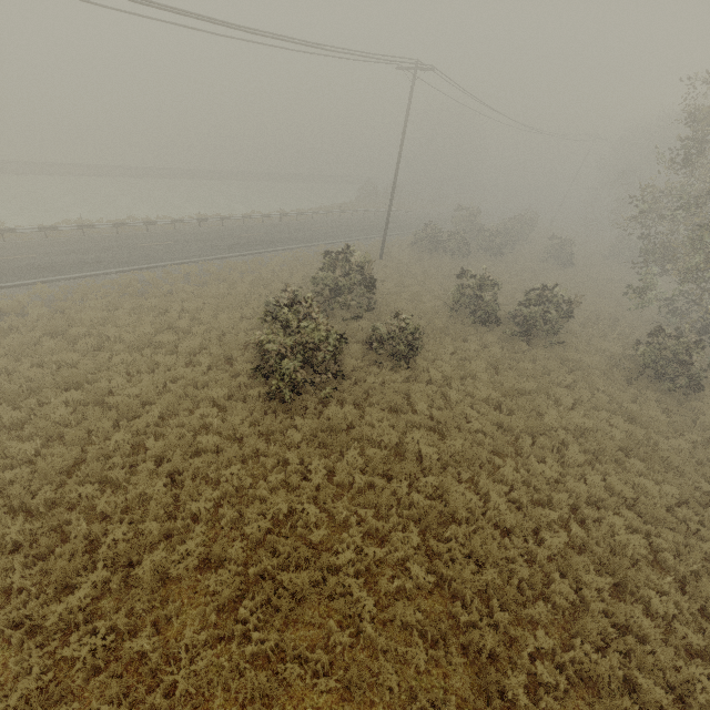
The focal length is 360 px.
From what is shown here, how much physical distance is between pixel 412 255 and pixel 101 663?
89.6ft

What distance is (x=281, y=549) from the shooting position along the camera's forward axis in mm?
7695

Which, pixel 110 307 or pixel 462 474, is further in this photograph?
pixel 110 307

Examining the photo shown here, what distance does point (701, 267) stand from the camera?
46.9 ft

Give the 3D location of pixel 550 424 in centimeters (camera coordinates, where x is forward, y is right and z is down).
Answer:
(1241, 684, 242)

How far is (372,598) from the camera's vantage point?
7070 mm

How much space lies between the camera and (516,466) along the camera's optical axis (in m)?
11.0

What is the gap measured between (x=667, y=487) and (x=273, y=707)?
11668 millimetres

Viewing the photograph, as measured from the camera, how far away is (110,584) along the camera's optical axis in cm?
669

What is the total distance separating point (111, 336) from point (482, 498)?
1454 centimetres

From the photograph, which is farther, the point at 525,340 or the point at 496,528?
the point at 525,340

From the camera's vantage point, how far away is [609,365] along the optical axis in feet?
55.3

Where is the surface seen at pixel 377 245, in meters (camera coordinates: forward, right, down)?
(30.52, 1.95, -9.39)

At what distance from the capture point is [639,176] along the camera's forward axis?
1345 inches

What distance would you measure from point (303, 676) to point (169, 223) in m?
29.3

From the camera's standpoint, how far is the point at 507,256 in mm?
32969

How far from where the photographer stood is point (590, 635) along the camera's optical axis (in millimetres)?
7008

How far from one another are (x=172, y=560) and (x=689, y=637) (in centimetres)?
1046

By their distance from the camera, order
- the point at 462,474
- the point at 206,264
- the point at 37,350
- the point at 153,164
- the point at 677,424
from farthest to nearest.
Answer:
the point at 153,164 → the point at 206,264 → the point at 677,424 → the point at 37,350 → the point at 462,474

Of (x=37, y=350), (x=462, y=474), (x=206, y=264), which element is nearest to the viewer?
(x=462, y=474)

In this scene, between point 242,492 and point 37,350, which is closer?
point 242,492
